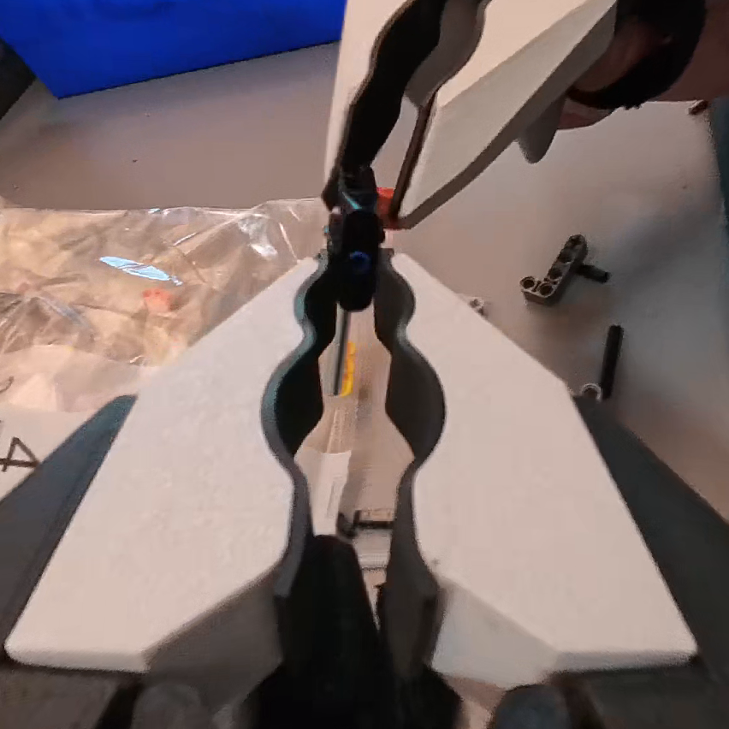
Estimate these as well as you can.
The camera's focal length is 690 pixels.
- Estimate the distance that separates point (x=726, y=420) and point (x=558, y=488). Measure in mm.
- roughly 179mm
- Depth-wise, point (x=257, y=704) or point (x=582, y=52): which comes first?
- point (x=582, y=52)
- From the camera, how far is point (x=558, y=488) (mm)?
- roughly 81mm
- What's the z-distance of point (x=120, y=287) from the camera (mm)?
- roughly 311mm
